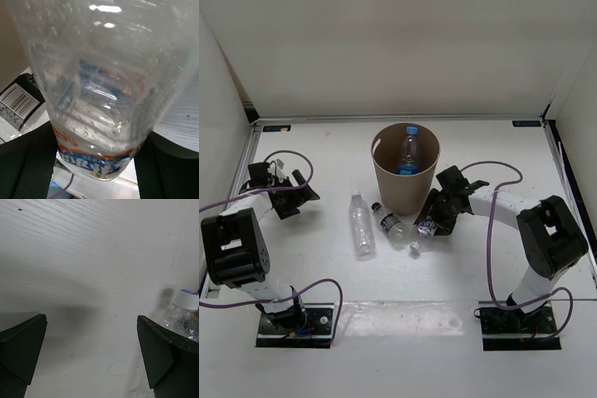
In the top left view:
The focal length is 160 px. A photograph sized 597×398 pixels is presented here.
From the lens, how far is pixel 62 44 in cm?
12.2

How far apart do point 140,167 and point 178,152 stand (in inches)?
1.64

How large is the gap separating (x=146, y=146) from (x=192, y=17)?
7.3 cm

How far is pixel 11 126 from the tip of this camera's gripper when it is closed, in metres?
0.104

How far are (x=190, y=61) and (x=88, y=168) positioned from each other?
3.81 inches

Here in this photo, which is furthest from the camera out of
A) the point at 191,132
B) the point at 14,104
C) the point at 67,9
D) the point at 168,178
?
the point at 14,104

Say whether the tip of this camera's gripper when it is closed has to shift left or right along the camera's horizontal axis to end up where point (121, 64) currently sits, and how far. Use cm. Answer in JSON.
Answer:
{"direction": "right", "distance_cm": 1.8}

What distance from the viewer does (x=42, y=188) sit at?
0.103m

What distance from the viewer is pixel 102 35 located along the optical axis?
105mm

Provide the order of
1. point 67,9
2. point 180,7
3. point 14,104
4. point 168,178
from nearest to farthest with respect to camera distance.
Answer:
point 168,178
point 180,7
point 67,9
point 14,104

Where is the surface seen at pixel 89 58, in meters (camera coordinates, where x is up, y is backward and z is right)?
(0.029, -0.115, -0.007)

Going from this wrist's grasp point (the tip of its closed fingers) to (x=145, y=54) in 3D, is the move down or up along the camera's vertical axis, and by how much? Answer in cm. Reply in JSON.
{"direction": "up", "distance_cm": 4.7}

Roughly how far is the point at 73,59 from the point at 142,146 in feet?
0.248

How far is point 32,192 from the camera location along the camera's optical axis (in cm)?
8.9

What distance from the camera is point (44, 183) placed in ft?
0.347

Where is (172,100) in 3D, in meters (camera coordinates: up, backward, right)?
(-0.001, -0.126, 0.058)

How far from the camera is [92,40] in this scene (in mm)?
111

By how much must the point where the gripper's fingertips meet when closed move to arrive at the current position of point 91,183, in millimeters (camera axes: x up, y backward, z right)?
(-228, -319, -22)

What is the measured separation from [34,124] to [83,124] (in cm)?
11.1

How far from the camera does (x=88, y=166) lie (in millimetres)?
111

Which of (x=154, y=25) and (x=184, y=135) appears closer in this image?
(x=154, y=25)

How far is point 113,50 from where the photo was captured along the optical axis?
0.109 m

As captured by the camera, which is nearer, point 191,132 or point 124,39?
point 124,39

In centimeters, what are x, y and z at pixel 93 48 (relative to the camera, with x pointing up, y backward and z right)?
(3.6, -11.4, -0.4)

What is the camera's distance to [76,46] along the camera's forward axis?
118 mm

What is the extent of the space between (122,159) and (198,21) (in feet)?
0.285
